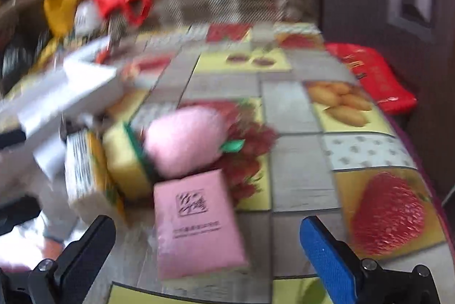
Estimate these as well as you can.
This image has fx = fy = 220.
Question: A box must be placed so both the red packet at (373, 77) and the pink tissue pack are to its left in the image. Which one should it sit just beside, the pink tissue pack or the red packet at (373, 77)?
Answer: the red packet

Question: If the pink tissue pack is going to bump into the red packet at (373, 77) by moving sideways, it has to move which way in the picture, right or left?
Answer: right

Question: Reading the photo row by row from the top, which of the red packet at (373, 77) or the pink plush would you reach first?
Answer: the red packet

